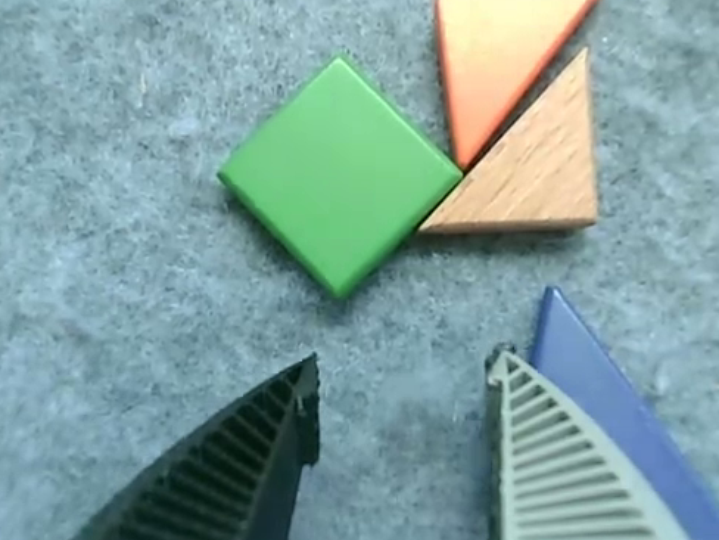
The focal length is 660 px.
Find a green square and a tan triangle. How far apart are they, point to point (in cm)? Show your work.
Green square: pixel (338, 174), depth ≈ 12.9 cm
Tan triangle: pixel (534, 182), depth ≈ 12.9 cm
Difference in the image plane ≈ 3.8 cm
Depth difference = 12.9 - 12.9 = 0.0 cm
Straight-line distance = sqrt(difference in the image plane^2 + depth difference^2) = sqrt(3.8^2 + 0.0^2) = 3.8 cm
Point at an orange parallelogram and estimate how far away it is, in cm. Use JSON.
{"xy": [514, 2], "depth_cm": 13.1}
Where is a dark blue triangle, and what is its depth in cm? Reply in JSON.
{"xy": [570, 356], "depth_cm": 12.4}
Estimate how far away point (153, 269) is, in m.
0.139
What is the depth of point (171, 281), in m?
0.138
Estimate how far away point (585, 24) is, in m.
0.139
